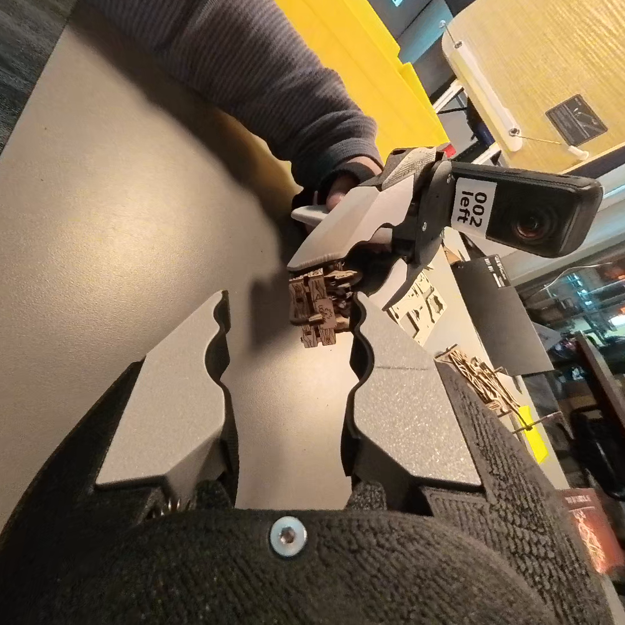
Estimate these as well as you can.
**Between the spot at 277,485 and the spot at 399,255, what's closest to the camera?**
The spot at 277,485

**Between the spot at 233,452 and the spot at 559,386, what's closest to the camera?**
The spot at 233,452

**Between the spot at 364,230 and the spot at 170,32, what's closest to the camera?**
The spot at 364,230

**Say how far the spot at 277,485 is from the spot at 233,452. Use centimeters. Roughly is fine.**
4 centimetres

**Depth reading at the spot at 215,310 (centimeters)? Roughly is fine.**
12 centimetres

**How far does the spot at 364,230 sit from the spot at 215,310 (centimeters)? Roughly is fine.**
9 centimetres

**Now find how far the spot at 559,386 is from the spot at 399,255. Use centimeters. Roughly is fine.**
609 centimetres

